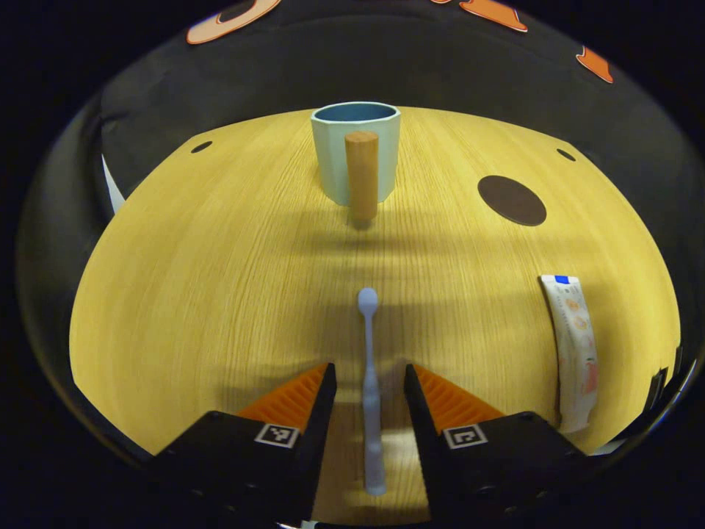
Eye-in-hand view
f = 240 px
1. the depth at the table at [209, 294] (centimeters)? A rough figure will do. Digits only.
18
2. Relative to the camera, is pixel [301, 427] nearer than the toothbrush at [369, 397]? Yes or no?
Yes
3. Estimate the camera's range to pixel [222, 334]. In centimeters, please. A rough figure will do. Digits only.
16
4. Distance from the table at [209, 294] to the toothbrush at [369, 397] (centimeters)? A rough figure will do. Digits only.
16
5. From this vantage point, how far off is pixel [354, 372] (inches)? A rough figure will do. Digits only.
6
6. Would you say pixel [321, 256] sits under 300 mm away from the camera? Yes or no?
Yes
